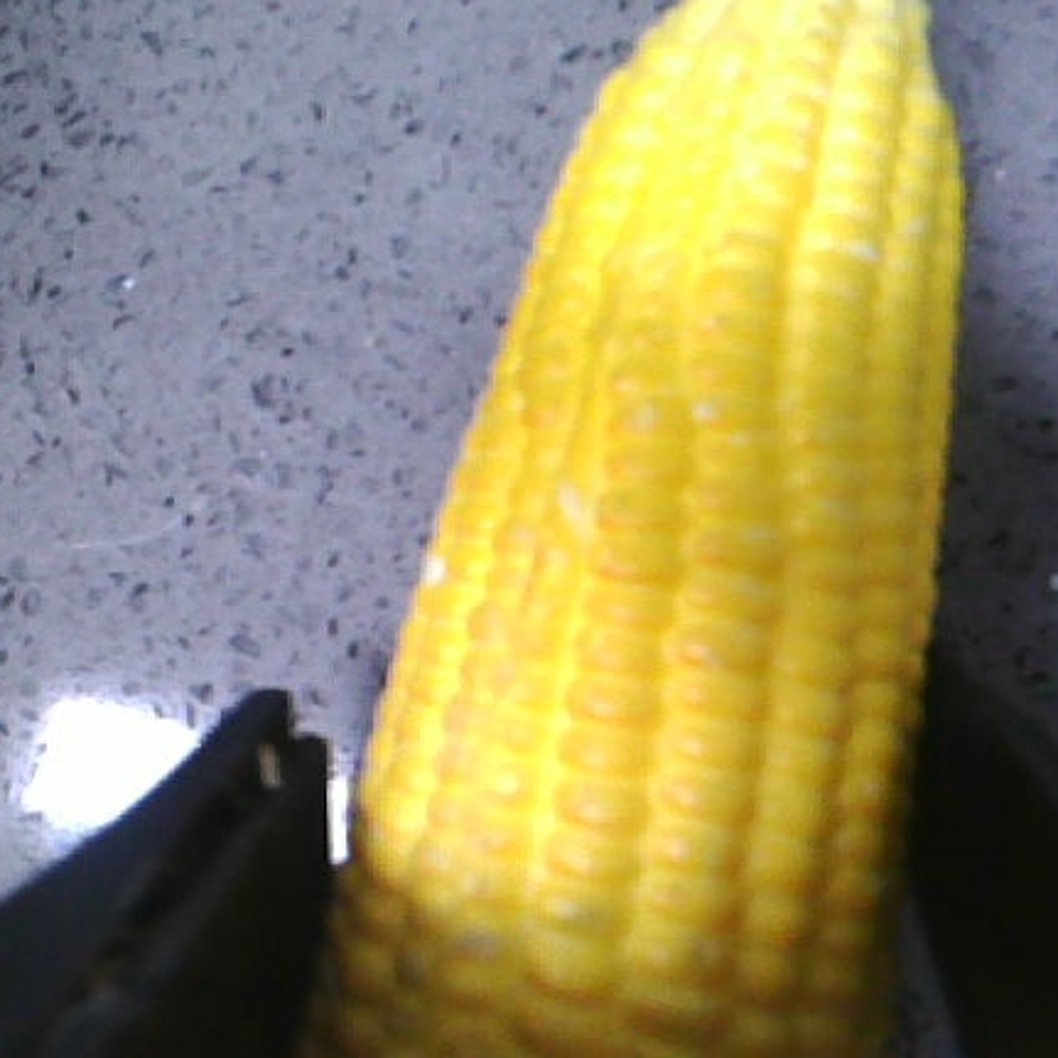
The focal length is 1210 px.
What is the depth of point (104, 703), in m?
0.15
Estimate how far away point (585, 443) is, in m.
0.10
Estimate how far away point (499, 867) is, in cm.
9.5
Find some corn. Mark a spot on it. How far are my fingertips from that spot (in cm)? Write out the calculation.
Where the fingertips would meet: at (617, 772), depth ≈ 11.7 cm
Corn: at (629, 813), depth ≈ 9.4 cm
Forward = object depth - fingertip depth = 9.4 - 11.7 = -2.3 cm
Right of the fingertips ≈ 0.0 cm
Down from the fingertips ≈ -0.3 cm
Distance = √(forward² + right² + down²) = √((-2.3)² + 0.0² + (-0.3)²) = 2.3 cm
